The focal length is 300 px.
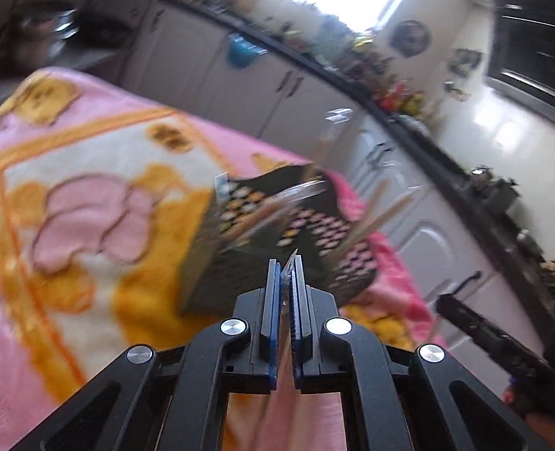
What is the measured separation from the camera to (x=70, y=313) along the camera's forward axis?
0.20 metres

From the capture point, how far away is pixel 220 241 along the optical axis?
0.22 metres

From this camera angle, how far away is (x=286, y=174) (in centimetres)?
27.6

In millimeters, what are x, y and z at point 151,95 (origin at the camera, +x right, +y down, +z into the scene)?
(-699, -700, 1422)

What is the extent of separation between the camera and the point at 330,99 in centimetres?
148.6

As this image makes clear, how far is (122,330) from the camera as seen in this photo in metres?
0.23

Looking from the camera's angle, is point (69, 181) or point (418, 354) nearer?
point (418, 354)

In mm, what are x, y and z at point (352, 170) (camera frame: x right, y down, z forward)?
(368, -266, 1417)

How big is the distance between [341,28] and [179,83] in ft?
3.86

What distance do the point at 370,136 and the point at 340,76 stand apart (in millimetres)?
472

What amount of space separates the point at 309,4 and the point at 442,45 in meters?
1.05

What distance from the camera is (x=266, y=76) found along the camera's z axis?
1394 millimetres

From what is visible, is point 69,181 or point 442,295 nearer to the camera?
point 442,295

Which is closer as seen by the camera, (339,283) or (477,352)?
(339,283)

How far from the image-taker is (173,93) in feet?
4.67

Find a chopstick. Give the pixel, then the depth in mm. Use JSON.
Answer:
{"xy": [289, 447], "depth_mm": 219}

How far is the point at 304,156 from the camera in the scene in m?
1.70

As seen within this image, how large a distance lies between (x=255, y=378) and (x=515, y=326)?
2.306 feet
